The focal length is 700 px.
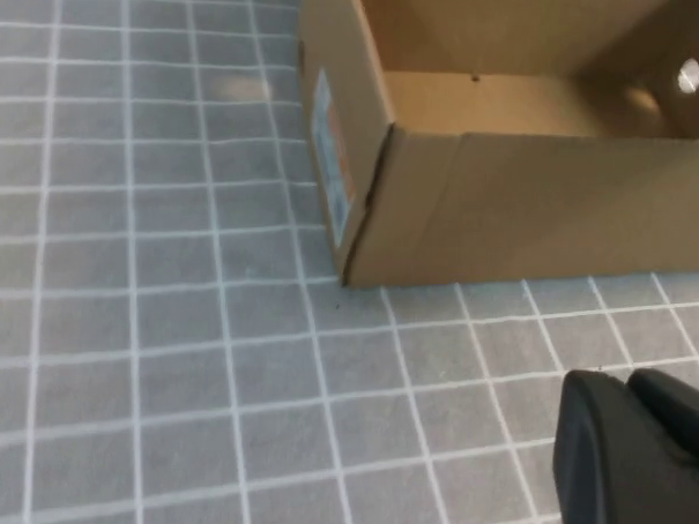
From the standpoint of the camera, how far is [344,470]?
354 mm

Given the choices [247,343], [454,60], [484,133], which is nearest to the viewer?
[484,133]

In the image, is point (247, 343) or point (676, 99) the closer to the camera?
point (247, 343)

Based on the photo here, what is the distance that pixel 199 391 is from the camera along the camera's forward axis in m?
0.364

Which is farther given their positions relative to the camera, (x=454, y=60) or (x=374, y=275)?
(x=454, y=60)

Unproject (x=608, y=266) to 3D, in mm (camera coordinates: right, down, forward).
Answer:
(169, 3, 461)

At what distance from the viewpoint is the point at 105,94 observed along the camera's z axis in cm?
48.0

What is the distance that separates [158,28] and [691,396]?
1.692 feet

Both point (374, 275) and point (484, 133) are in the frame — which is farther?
point (374, 275)

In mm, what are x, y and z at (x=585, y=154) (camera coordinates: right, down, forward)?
(118, -54, 355)

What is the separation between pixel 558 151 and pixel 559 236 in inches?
3.34

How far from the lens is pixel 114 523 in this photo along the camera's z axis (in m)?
0.320

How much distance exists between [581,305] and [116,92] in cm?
34.0

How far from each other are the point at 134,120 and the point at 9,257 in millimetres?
130

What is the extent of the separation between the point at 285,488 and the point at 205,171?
0.702 feet

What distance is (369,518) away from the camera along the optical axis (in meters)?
0.342

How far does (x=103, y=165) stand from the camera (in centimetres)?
44.3

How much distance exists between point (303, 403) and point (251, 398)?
0.028 meters

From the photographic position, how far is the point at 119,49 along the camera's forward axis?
51.0cm

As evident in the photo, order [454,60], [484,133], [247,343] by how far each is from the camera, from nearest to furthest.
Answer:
[484,133] → [247,343] → [454,60]

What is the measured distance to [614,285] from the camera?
0.465m

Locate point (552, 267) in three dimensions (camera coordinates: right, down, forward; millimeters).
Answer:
(130, 3, 448)

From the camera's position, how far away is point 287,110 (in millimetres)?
506
